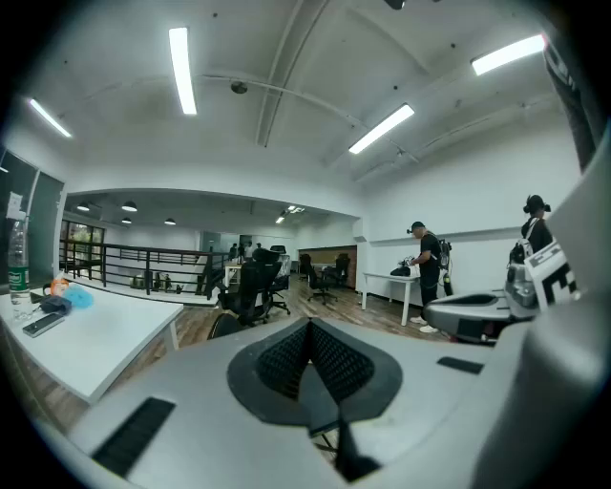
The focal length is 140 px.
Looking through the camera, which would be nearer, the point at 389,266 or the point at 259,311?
the point at 259,311

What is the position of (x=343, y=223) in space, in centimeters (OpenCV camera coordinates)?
(128.2, -82.9, 497.4)

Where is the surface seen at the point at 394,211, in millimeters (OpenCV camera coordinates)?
(2089, -832, 3081)

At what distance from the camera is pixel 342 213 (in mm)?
3629

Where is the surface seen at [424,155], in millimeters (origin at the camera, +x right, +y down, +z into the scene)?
(2500, -1948, 2264)

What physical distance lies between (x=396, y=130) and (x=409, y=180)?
3.914 ft

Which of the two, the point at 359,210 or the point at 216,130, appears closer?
the point at 216,130

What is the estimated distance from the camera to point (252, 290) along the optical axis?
4.934 feet

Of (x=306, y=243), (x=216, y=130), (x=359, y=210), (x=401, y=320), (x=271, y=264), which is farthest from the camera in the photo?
(x=306, y=243)

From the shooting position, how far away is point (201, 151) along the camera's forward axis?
2391 mm

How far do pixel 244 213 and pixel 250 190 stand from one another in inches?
112.70

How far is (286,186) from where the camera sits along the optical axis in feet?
10.18

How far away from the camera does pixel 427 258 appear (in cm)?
167.8

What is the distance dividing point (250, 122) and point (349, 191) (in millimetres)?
2919

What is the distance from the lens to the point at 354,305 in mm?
2994

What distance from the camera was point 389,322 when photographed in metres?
2.05

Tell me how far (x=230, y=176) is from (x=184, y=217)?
3.60 metres

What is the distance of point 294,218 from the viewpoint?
6.08 m

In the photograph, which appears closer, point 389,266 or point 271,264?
point 271,264

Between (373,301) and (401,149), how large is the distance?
338.4 cm

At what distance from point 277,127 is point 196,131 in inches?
74.85

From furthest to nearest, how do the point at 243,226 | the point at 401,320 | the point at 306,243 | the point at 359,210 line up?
the point at 306,243 → the point at 243,226 → the point at 359,210 → the point at 401,320

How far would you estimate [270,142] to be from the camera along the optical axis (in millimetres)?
2807
